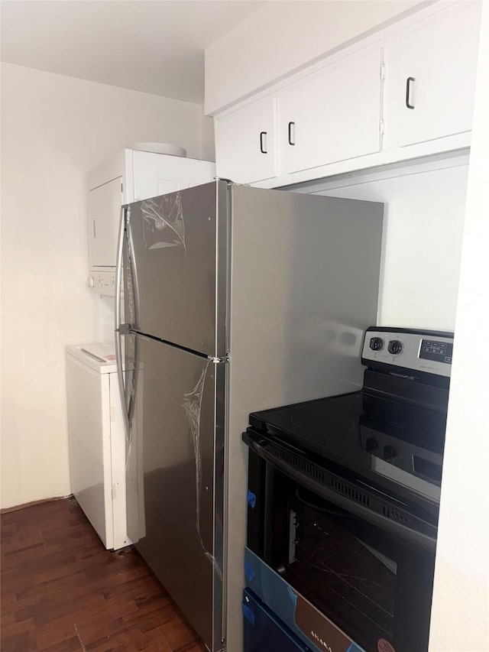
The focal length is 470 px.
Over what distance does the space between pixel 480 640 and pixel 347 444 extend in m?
0.73

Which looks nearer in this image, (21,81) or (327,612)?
(327,612)

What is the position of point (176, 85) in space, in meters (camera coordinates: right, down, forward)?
(-0.39, -1.37, 2.68)

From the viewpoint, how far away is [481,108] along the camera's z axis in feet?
1.87

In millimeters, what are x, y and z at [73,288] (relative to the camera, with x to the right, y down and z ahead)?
(-991, -217, 2727)

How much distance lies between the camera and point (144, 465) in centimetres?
204

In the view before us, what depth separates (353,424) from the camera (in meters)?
1.50

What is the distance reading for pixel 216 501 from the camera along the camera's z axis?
154 cm

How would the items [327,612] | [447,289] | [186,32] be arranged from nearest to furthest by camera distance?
[327,612]
[447,289]
[186,32]

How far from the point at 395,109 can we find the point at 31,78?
6.71 feet

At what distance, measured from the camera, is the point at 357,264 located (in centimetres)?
174

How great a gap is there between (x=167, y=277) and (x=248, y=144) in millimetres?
697

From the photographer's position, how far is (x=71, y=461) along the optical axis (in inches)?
109

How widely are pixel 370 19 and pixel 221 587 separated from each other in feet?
6.01

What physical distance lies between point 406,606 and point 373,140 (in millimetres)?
1262

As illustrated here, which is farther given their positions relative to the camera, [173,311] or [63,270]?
[63,270]

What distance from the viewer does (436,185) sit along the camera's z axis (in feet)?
5.31

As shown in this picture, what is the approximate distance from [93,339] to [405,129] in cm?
210

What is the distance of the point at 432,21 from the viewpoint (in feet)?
4.13

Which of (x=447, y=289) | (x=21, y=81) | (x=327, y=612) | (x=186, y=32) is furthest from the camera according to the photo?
(x=21, y=81)

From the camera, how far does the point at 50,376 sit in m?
2.71

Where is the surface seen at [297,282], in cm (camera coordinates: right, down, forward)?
(18, -15, 159)

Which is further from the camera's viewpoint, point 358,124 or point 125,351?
point 125,351
